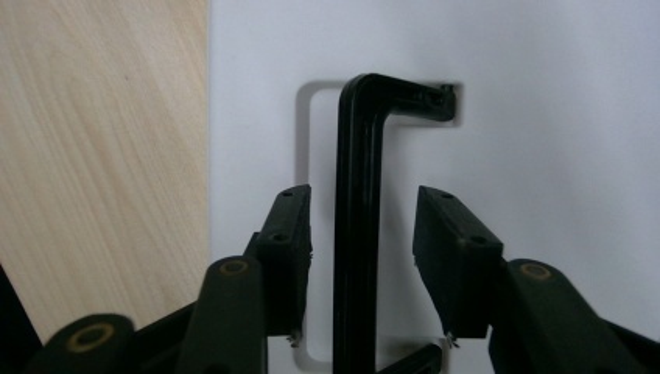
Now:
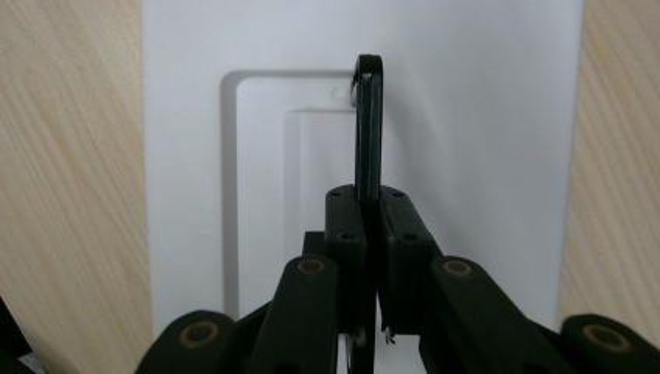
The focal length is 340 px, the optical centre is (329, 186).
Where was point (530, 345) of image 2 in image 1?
on the gripper
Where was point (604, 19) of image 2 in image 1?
out of view
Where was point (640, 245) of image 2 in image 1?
out of view
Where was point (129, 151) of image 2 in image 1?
[176, 168]
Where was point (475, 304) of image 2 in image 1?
on the gripper
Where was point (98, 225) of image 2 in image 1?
[139, 247]
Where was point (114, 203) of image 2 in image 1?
[157, 224]
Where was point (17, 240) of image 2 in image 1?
[52, 261]
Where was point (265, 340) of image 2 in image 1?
on the gripper
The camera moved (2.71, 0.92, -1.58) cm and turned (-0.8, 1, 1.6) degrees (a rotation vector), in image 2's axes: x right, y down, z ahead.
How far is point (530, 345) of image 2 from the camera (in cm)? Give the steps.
In image 1: it moves with the camera, so can't triangulate
Estimated depth ~ 5.3 cm
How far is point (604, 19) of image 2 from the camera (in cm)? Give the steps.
In image 1: out of view, so can't triangulate
Estimated depth ~ 15.9 cm
